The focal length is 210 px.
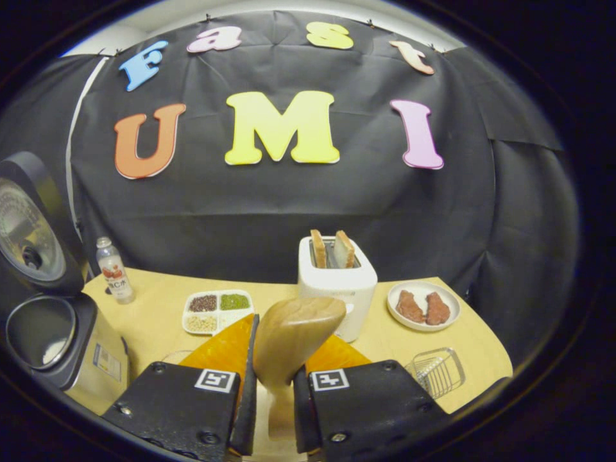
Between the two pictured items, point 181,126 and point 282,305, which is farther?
point 181,126

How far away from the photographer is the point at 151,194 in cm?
54.1

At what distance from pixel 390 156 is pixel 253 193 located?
465 mm

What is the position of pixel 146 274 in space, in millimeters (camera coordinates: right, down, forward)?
(-521, 164, 513)

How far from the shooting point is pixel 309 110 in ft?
1.869

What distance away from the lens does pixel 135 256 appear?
56.9 centimetres

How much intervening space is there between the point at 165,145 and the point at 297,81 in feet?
1.717

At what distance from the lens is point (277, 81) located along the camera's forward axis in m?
0.532

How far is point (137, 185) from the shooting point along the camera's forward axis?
1.695 feet

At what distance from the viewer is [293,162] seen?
0.597 m

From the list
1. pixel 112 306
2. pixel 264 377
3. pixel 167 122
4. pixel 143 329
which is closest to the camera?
pixel 264 377

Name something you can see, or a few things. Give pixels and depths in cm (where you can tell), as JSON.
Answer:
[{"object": "wire chopstick holder", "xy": [438, 371]}, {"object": "rice cooker", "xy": [49, 333]}, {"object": "wooden spoon", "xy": [292, 337], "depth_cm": 6.8}]

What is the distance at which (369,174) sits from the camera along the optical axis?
0.617 metres

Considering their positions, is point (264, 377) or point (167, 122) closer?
point (264, 377)

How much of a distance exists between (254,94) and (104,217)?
75.9cm

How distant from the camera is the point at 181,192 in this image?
56.6 centimetres

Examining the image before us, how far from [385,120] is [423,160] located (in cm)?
19.9

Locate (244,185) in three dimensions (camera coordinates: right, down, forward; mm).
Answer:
(-190, -158, 595)
